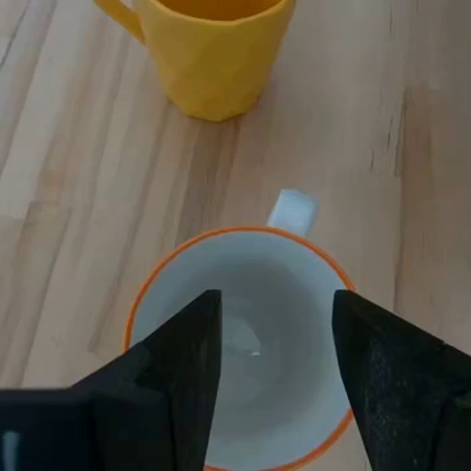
Q1. If a banner gradually covered the image from the bottom up, which of the orange-rimmed mug at (x=283, y=407) or the orange lip at (x=257, y=229) would be hidden first? Return JSON.
A1. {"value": "the orange-rimmed mug"}

Q2. If the yellow-patterned mug at (x=212, y=38) were shoved sideways into the orange-rimmed mug at (x=283, y=407), which side of the yellow-patterned mug at (x=212, y=38) would take the hit, right or left, as the camera sees it? Return JSON.
A2. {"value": "right"}

Q3. In this photo, which way should my eyes move to go from the yellow-patterned mug at (x=212, y=38) to the orange-rimmed mug at (x=283, y=407), right or left? Return JSON.
A3. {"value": "right"}

Q4. Which is safer from a crop that removes the bottom part of the photo, the orange-rimmed mug at (x=283, y=407) or the yellow-patterned mug at (x=212, y=38)? Return JSON.
A4. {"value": "the yellow-patterned mug"}

